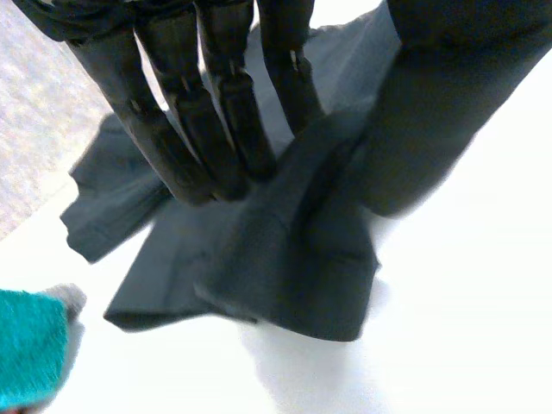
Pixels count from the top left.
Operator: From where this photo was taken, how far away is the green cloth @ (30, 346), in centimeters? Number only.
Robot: 20.7
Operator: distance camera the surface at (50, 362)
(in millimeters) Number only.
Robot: 212
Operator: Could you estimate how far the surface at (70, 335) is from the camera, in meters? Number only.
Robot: 0.251
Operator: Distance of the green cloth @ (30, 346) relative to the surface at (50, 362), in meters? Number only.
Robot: 0.016
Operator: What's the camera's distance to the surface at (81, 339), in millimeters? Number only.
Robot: 242
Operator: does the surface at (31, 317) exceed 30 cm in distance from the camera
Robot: Nope.
